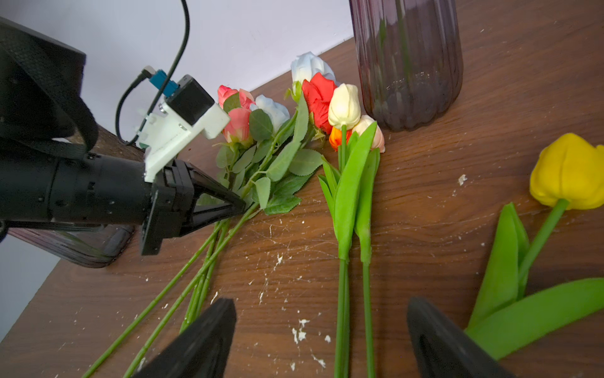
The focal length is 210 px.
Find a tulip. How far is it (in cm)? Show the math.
Pixel: (344, 106)
Edges: (344, 83), (344, 125)
Span in the image = 125 − 83 = 42 px
Real span ≈ 4.2 cm
Depth = focal length × real span ÷ span in the image = 210 × 4.2 ÷ 42 = 21.0 cm
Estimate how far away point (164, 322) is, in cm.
25.8
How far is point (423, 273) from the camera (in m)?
0.163
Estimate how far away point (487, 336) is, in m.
0.117
